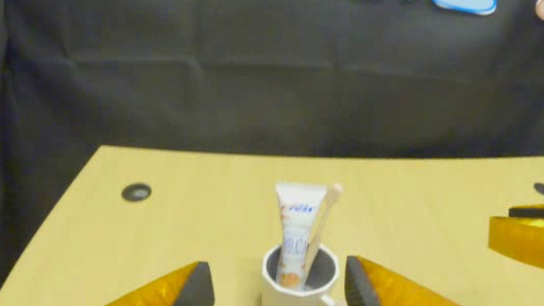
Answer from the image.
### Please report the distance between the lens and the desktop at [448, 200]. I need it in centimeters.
53 cm

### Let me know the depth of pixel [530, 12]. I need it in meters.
0.48 m

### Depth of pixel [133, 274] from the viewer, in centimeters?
41 cm

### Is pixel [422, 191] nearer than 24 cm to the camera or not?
no

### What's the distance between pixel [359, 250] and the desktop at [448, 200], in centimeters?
22 cm

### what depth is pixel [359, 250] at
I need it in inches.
17 in

